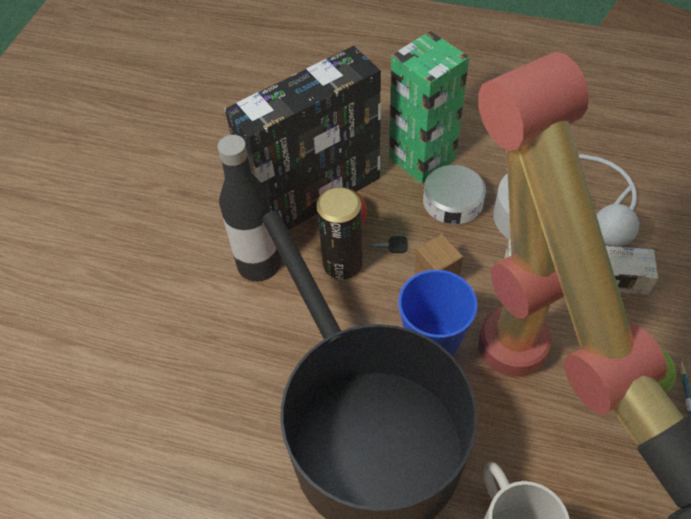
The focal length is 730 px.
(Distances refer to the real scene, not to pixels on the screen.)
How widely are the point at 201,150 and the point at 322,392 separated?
442mm

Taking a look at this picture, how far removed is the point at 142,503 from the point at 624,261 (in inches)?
25.46

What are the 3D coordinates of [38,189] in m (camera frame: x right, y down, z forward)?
(-0.451, -0.102, 1.077)

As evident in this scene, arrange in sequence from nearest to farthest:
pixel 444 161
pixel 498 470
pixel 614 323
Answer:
pixel 614 323 → pixel 498 470 → pixel 444 161

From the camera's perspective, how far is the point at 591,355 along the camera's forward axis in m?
0.69

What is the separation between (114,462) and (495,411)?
0.45 metres

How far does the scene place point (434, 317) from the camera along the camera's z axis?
3.012ft

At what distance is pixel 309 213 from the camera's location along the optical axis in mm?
1022

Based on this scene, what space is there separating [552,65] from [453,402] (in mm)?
390

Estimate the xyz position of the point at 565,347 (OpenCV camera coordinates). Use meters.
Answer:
(0.272, 0.108, 0.906)

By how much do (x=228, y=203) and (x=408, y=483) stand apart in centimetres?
37.7

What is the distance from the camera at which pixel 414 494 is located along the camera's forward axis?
2.648 ft

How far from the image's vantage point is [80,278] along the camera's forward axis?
0.99 metres

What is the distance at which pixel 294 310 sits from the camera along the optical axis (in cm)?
94.9

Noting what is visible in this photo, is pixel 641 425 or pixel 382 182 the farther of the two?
pixel 382 182

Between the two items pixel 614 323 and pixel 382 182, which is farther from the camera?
pixel 382 182

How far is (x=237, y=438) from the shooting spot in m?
0.85

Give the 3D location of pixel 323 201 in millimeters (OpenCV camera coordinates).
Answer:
(-26, -69, 876)

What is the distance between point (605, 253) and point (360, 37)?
718 mm

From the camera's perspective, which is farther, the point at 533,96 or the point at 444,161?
the point at 444,161

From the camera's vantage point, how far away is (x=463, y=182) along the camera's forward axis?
1.01 m

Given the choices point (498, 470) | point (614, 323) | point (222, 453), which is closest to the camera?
point (614, 323)

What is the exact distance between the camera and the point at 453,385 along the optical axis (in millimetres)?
806
